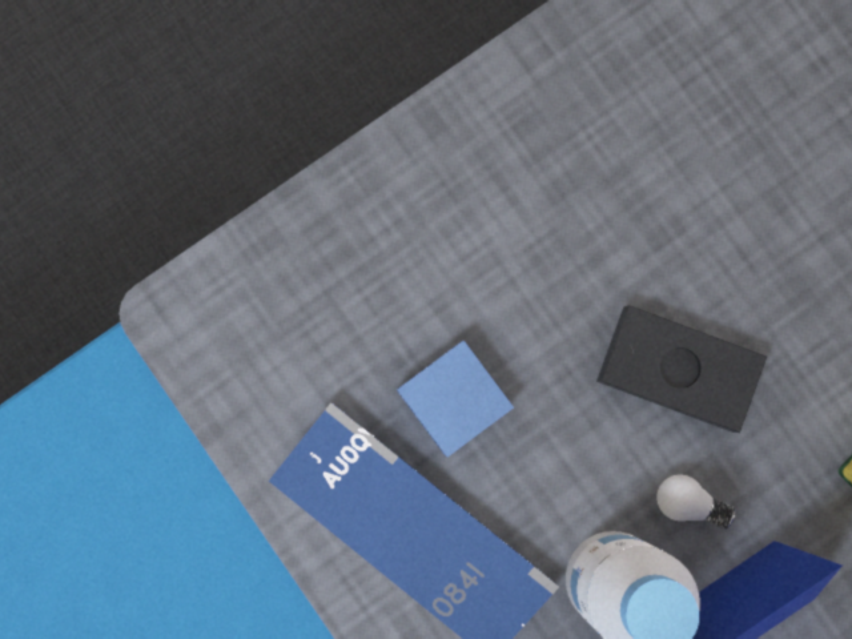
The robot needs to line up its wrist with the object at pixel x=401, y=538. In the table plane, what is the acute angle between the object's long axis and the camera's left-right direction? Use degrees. 39°
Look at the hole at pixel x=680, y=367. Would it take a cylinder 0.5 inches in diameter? Yes
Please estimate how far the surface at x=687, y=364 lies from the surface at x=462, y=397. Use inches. 4.4 inches
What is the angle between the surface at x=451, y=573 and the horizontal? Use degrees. 17°
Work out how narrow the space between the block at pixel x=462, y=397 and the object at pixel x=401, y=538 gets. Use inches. 0.6 inches
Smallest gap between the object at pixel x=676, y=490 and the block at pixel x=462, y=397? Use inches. 3.2 inches
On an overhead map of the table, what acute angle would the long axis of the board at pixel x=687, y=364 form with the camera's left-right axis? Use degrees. 20°
